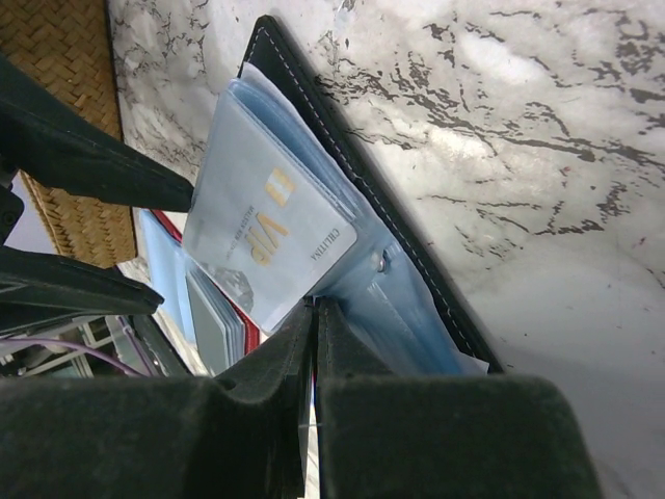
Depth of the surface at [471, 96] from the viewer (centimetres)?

8.4cm

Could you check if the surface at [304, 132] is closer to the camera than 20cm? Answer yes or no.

yes

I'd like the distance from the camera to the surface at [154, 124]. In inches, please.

9.4in

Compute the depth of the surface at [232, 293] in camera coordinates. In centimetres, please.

17.3cm

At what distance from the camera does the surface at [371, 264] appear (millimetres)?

119mm

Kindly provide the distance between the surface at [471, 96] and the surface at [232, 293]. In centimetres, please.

12.5cm

